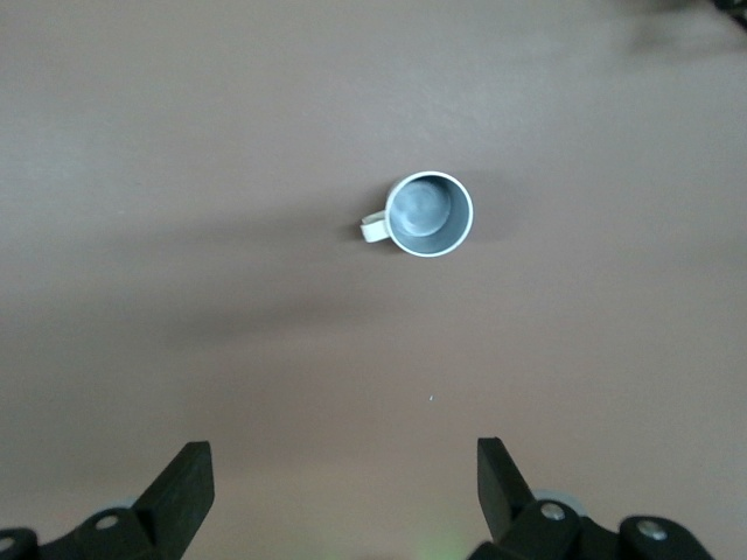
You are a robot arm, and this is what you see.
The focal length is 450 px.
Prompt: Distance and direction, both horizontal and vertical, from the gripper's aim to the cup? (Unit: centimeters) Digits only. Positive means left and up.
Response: [-7.3, +9.3]

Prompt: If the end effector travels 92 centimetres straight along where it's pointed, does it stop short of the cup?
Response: nope

